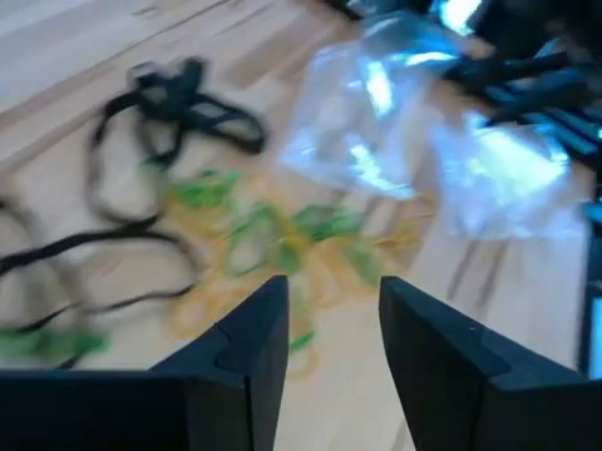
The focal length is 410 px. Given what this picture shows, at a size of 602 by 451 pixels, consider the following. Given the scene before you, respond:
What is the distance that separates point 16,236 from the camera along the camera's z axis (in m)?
0.305

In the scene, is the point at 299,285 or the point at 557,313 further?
the point at 557,313

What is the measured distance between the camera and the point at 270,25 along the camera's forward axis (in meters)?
0.567

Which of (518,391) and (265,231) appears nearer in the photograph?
(518,391)

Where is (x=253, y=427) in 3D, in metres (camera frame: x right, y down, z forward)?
(-0.008, 0.033, 0.065)

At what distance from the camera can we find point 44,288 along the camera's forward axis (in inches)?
11.42

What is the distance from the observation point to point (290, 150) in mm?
443

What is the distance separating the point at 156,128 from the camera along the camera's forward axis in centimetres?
40.0

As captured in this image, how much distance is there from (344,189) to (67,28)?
36.0cm

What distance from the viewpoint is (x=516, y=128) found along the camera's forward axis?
1.928ft

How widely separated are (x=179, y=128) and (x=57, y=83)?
13.1cm

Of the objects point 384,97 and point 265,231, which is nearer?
point 265,231

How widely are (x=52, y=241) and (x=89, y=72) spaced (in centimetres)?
20.7

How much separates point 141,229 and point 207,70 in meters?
0.235

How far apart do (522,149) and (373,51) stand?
254 mm

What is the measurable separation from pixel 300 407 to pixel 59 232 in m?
0.233

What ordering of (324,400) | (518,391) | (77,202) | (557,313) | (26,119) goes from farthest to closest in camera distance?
(557,313) → (26,119) → (77,202) → (324,400) → (518,391)

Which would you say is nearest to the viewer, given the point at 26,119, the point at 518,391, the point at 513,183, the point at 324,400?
the point at 518,391

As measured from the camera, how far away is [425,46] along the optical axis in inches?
24.05

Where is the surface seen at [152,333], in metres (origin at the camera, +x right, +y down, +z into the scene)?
(-0.110, 0.080, 0.297)

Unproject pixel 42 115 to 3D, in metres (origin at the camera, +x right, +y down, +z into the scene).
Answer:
(-0.244, -0.103, 0.373)

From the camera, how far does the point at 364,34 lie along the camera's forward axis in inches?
24.62

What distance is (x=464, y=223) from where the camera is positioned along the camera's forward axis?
46.1 cm
